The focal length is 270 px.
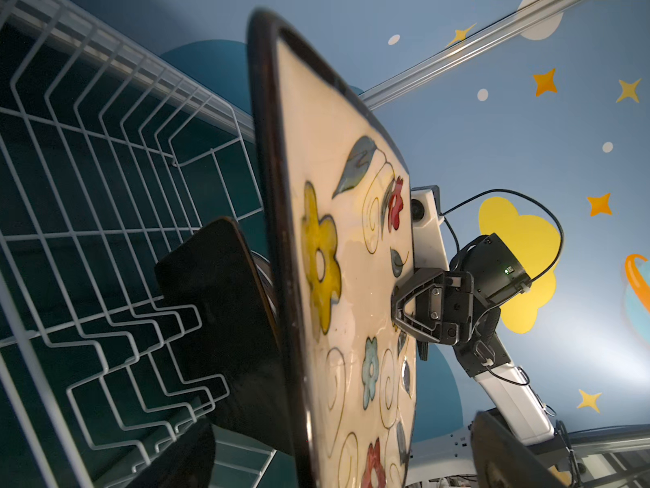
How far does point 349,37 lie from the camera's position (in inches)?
20.71

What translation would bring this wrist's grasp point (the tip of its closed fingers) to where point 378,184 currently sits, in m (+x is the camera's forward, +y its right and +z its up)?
(0.062, 0.025, 0.089)

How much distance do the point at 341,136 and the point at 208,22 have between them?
1.365 feet

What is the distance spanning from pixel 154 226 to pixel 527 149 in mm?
835

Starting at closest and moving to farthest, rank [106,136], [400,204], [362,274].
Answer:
[362,274]
[400,204]
[106,136]

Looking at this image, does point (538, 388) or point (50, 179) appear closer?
point (50, 179)

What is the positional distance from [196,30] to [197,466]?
0.48 metres

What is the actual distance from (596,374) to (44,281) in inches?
44.12

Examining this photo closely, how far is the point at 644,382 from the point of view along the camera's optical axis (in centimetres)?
64.5

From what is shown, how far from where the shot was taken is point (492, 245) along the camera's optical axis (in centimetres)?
31.5

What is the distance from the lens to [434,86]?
745 millimetres

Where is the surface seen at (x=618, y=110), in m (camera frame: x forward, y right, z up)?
(0.638, 0.700, 0.296)

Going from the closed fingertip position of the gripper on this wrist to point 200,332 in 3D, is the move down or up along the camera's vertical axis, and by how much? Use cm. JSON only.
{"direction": "down", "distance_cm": 3.1}

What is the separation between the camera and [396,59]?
0.66m

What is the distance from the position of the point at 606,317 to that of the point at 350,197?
0.94 m

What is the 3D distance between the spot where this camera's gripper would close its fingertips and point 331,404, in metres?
0.009

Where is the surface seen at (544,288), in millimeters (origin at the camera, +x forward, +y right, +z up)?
(698, 597, -113)

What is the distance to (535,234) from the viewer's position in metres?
0.70

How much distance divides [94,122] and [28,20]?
104 mm

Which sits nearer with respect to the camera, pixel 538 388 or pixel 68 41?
pixel 68 41

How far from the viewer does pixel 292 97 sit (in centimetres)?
6.6

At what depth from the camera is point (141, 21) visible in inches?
14.35

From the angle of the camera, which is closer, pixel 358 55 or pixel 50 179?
pixel 50 179

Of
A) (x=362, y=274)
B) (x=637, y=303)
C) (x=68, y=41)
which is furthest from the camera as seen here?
(x=637, y=303)

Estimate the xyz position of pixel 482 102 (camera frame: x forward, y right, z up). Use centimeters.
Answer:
(71.5, 40.9, 33.8)

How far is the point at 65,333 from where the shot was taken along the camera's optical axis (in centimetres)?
26.2

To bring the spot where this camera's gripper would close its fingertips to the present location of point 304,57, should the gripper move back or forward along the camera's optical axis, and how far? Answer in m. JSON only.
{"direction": "back", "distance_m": 0.019}
